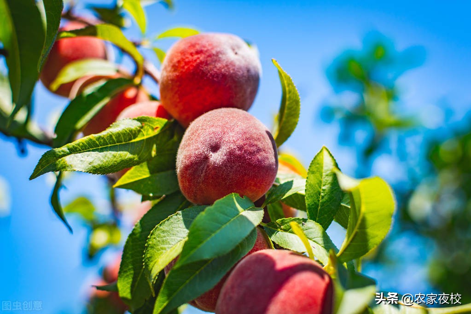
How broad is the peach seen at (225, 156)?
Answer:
65 millimetres
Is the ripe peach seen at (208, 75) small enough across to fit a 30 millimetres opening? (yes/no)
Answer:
no
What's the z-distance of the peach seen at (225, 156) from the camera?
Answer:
329 millimetres
